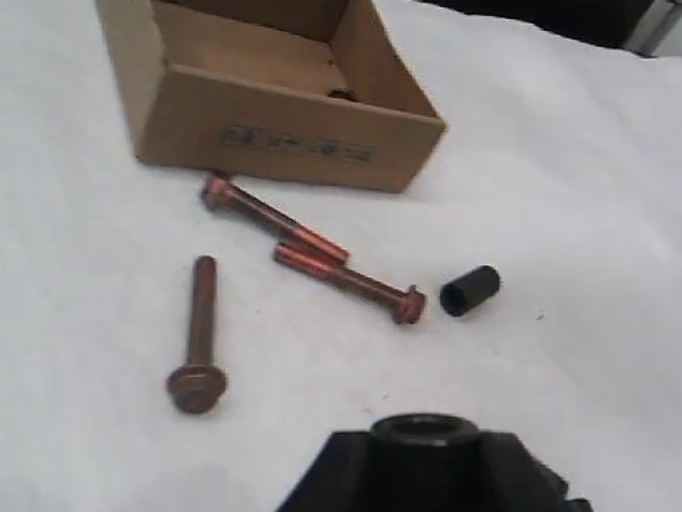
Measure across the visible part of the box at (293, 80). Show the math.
True span ≈ 15.6 cm
Edge pixels: (116, 80), (415, 80)
Apparent span = 415 − 116 = 299 px
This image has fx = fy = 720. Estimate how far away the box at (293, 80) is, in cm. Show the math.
Depth = focal length × true span ÷ apparent span = 720 × 15.6 ÷ 299 = 37.6 cm
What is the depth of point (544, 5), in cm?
79.1
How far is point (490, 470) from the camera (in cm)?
10.1
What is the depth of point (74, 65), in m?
0.36
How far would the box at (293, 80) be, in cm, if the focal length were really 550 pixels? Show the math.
Depth = focal length × true span ÷ apparent span = 550 × 15.6 ÷ 299 = 28.7 cm
